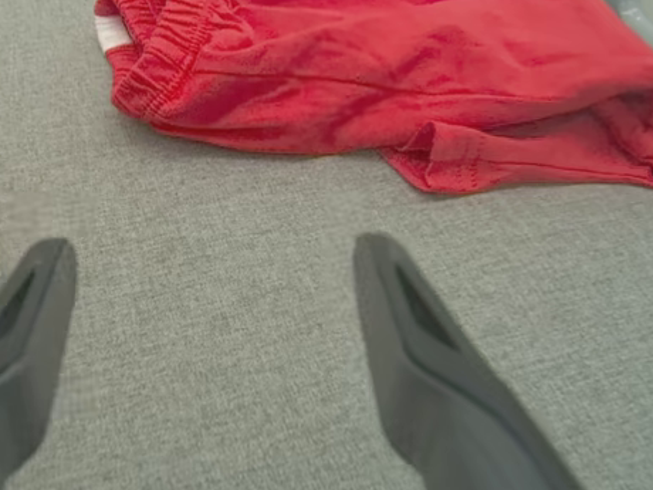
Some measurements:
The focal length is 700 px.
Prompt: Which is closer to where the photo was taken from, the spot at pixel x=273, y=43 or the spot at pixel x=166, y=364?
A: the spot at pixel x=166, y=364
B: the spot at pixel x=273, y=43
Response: A: the spot at pixel x=166, y=364

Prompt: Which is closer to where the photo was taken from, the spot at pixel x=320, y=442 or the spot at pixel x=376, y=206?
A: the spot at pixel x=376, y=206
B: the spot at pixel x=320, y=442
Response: B: the spot at pixel x=320, y=442

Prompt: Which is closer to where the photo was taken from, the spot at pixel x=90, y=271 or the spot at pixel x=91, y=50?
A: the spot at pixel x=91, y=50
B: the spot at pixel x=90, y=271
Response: B: the spot at pixel x=90, y=271

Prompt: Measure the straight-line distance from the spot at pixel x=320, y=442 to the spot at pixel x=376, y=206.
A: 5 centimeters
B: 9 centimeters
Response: B: 9 centimeters

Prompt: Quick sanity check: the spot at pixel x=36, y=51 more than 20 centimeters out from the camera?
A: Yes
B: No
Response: A: Yes

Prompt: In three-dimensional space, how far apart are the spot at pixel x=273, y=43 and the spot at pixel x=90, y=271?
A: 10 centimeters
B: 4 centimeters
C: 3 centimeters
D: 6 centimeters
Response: A: 10 centimeters

